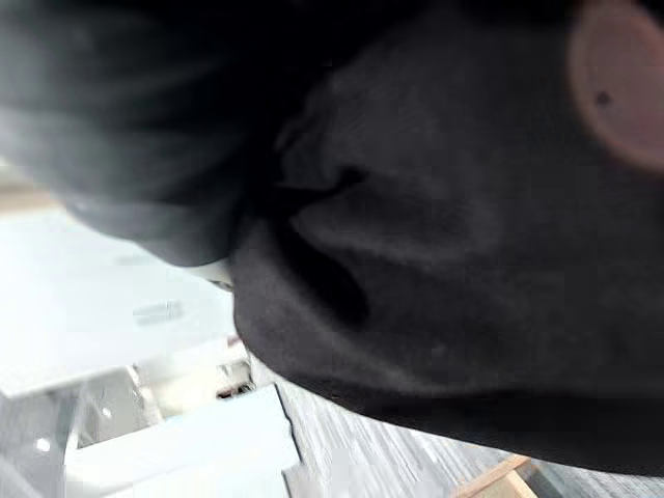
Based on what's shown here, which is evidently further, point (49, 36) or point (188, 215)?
point (188, 215)

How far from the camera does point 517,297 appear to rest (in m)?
0.064

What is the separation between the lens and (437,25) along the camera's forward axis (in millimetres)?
60

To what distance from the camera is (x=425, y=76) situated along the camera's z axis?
64 millimetres

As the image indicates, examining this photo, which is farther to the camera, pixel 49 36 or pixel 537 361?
pixel 537 361

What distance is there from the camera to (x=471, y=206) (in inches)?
2.59

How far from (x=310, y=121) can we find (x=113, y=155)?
42mm

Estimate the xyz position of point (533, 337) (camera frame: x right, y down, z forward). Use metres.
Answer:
(0.043, 0.016, 0.064)

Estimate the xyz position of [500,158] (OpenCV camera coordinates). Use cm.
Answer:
(3.5, -2.0, 6.1)

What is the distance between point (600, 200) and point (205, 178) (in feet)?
0.258

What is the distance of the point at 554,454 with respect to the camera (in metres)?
0.065

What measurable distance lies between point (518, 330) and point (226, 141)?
7.4 centimetres

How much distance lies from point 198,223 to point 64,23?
4.3 cm

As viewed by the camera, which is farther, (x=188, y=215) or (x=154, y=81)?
(x=188, y=215)

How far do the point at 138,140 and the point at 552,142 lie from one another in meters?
0.078

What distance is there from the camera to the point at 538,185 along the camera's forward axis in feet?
0.195

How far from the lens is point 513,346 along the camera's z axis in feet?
0.218

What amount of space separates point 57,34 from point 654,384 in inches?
4.88

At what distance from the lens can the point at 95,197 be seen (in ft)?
0.228

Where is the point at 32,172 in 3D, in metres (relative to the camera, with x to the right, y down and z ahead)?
(-0.060, -0.018, 0.064)

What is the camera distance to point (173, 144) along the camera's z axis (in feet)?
0.205
